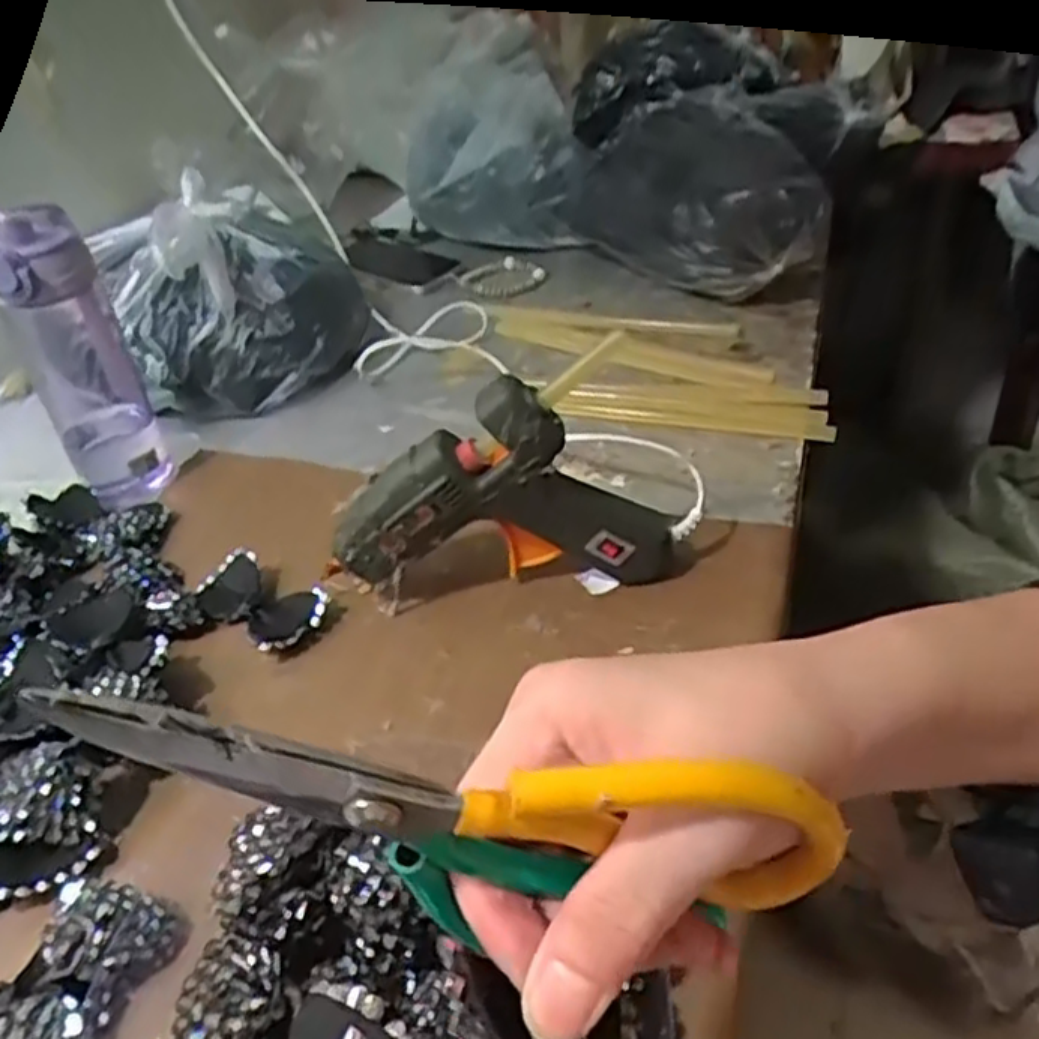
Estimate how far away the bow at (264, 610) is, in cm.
58.4
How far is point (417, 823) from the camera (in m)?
0.191
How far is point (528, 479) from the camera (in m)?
0.524
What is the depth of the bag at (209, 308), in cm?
83.2
